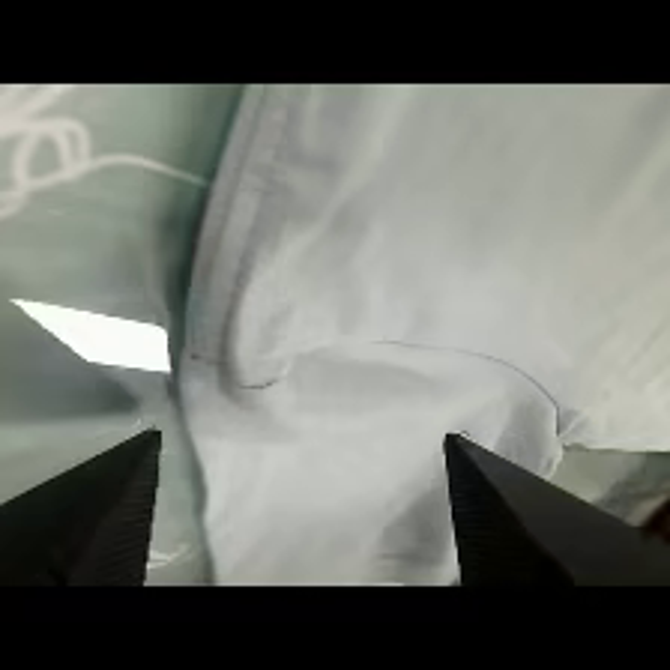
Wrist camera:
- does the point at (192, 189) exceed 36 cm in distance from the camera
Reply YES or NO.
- NO
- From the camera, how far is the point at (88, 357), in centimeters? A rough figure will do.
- Depth: 17 cm.
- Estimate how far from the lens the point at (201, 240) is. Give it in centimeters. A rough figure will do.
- It's 16 cm away.
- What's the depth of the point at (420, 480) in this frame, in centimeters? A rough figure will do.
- The point at (420, 480) sits about 32 cm away.
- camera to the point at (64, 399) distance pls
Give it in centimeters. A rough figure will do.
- About 17 cm from the camera.
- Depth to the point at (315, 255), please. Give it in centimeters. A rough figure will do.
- 19 cm, roughly.
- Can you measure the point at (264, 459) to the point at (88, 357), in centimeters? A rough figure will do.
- Just about 9 cm.
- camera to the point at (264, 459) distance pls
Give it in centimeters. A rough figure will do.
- Close to 24 cm.
